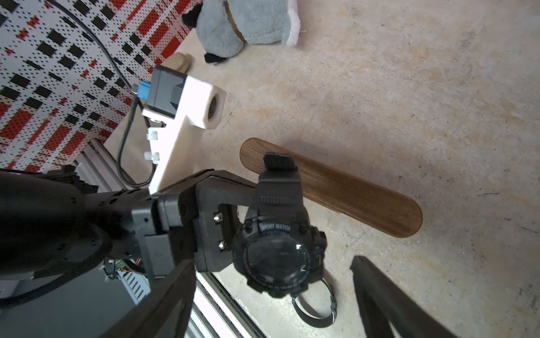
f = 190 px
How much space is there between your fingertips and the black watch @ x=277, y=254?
0.9 cm
